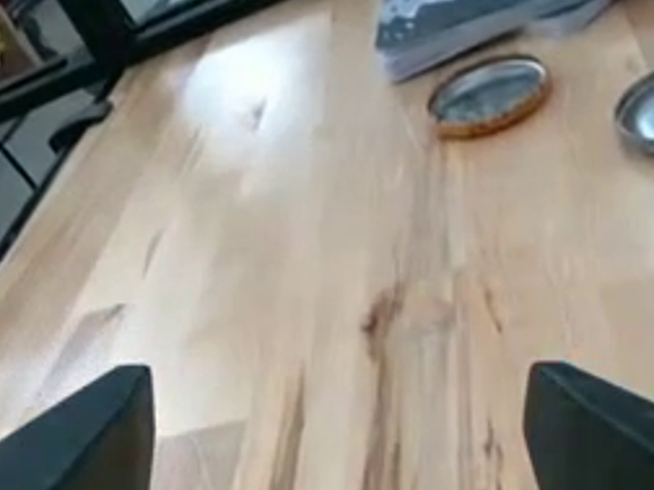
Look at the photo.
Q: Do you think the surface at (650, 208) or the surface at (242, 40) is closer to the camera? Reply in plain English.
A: Of the surface at (650, 208) and the surface at (242, 40), the camera is closer to the surface at (650, 208).
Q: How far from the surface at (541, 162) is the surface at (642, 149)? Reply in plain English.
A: The real-world distance between the surface at (642, 149) and the surface at (541, 162) is approximately 44 mm.
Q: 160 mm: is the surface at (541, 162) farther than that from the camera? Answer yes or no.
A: yes
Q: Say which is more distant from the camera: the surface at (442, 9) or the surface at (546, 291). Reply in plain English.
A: Of the surface at (442, 9) and the surface at (546, 291), the one sitting further away is the surface at (442, 9).
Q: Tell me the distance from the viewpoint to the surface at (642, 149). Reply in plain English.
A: In this image, the depth of the surface at (642, 149) is roughly 340 mm.
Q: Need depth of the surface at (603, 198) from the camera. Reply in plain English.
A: Along the camera's viewing axis, the surface at (603, 198) is 332 mm out.
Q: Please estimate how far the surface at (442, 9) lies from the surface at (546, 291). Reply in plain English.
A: The 3D distance between the surface at (442, 9) and the surface at (546, 291) comes to 256 mm.
